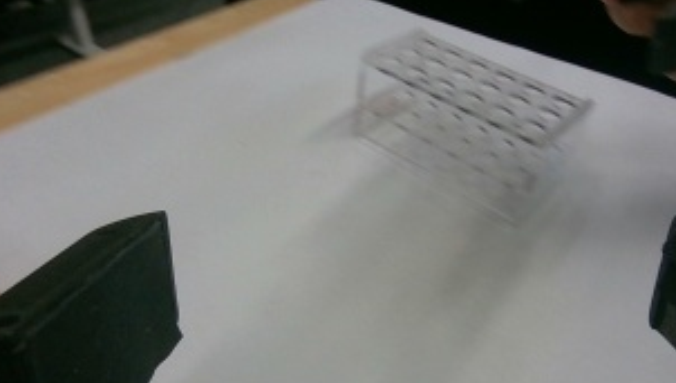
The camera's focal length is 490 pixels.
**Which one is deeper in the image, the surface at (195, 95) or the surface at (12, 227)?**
The surface at (195, 95)

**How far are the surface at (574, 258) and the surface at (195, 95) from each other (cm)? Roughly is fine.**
34 cm

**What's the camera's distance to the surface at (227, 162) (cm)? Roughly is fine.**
38 cm

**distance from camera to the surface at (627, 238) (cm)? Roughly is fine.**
34 cm

